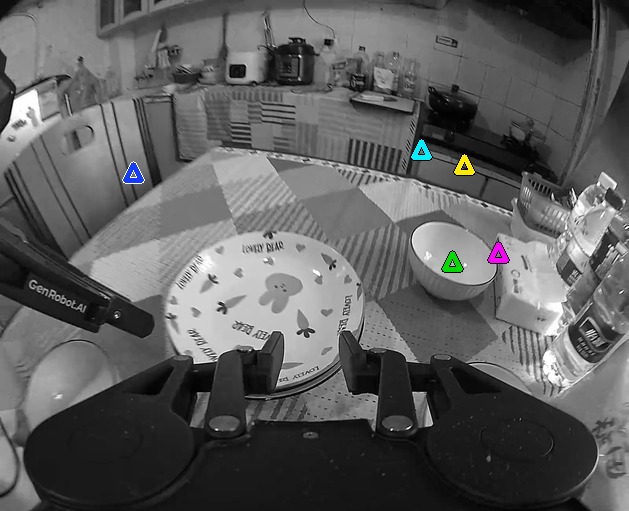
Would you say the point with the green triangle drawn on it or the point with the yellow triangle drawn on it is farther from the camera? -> The point with the yellow triangle drawn on it
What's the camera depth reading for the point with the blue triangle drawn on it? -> 62.6 cm
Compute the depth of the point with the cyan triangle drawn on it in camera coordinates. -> 113.8 cm
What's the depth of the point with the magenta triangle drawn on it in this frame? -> 36.4 cm
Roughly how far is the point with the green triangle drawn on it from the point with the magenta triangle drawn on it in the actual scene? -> 8.9 cm
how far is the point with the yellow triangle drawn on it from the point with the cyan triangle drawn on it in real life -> 20.3 cm
